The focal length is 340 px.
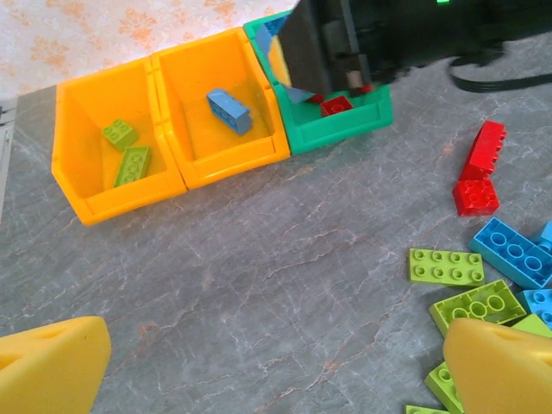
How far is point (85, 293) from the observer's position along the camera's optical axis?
1.182 feet

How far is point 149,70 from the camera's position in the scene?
403mm

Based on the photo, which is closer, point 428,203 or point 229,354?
point 229,354

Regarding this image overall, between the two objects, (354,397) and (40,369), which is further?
(354,397)

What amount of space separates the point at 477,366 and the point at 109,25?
62.3cm

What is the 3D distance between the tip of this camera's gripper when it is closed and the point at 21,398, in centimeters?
5.7

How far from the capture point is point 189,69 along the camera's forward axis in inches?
17.29

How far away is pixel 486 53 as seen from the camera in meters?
0.17

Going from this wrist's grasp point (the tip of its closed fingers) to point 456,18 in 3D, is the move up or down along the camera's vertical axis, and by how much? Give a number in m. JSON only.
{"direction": "up", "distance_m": 0.125}

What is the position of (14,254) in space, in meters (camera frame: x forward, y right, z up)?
(0.398, -0.305, -0.055)

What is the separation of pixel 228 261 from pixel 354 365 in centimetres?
15.6

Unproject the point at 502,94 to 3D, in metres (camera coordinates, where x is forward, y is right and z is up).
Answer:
(0.412, 0.283, 0.139)

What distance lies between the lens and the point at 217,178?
0.37 meters

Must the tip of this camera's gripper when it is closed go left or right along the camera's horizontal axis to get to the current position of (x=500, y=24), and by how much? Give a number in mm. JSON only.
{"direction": "right", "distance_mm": 104}

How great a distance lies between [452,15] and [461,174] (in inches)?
9.34

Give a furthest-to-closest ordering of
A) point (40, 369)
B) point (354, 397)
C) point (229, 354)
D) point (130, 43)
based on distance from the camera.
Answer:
point (130, 43) > point (229, 354) > point (354, 397) > point (40, 369)

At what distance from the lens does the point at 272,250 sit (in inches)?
13.97

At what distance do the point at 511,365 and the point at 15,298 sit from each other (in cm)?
45.1

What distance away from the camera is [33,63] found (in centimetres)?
53.6

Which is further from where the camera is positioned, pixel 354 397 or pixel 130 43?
pixel 130 43

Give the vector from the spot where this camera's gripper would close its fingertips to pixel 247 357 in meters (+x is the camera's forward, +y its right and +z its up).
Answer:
(0.214, -0.023, -0.102)

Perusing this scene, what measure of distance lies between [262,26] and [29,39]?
0.38 meters

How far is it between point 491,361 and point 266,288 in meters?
0.27

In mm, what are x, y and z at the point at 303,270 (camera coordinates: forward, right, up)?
(340, 31, -63)

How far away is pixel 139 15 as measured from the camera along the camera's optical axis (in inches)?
20.58

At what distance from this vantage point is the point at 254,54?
39.6 centimetres

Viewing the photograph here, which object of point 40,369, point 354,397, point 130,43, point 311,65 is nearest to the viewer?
point 40,369
